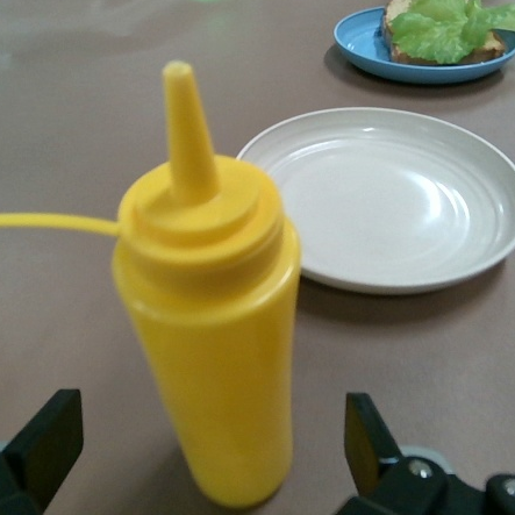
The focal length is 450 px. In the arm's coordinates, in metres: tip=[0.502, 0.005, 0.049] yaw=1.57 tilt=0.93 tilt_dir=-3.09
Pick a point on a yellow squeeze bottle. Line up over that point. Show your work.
Yellow squeeze bottle: pixel (206, 258)
Spot straight below the gripper: (217, 401)
Gap right in the image ≈ 0.008 m (as if seen from straight overhead; perspective puts the point's pixel left of the landing spot)
Gap up in the image ≈ -0.013 m (as if seen from straight overhead; perspective puts the point's pixel above the landing spot)
Image right, in the arm's axes = (cos(yaw), sin(yaw)) = (cos(1.57), sin(1.57)) = (0.001, 1.000)
Image up, in the arm's axes = (-sin(yaw), cos(yaw)) = (-1.000, 0.001)
Move = gap right · image right + gap up · image up = 0.008 · (0.001, 1.000) + (-0.013) · (-1.000, 0.001) = (0.013, 0.008) m
New position = tip + move = (0.502, 0.005) + (0.013, 0.008) = (0.515, 0.013) m
Distance to move = √(0.013² + 0.008²) = 0.015 m
Lined up to begin with (within 0.02 m)? 0.015 < 0.02, so yes
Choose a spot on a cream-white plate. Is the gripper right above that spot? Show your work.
Cream-white plate: pixel (405, 206)
Spot straight below the gripper: (217, 401)
Gap right in the image ≈ 0.122 m
Gap up in the image ≈ 0.167 m
Image right, in the arm's axes = (cos(yaw), sin(yaw)) = (cos(1.57), sin(1.57)) = (0.001, 1.000)
Image up, in the arm's axes = (-sin(yaw), cos(yaw)) = (-1.000, 0.001)
Move = gap right · image right + gap up · image up = 0.122 · (0.001, 1.000) + 0.167 · (-1.000, 0.001) = (-0.167, 0.122) m
New position = tip + move = (0.502, 0.005) + (-0.167, 0.122) = (0.335, 0.127) m
Distance to move = √((-0.167)² + 0.122²) = 0.207 m
Lined up (within 0.02 m)? 0.207 ≥ 0.02, so no
